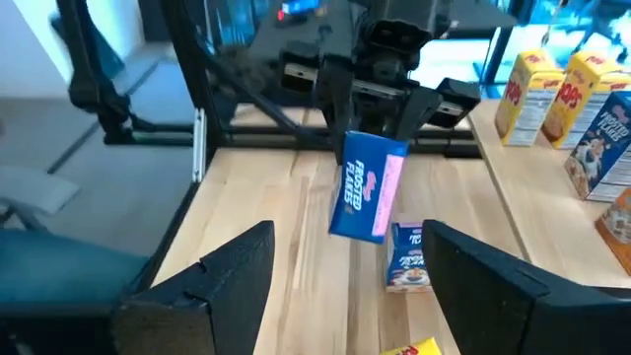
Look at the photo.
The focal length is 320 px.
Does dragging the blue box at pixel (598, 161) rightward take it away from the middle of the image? yes
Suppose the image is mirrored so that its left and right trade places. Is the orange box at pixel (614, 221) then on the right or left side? left
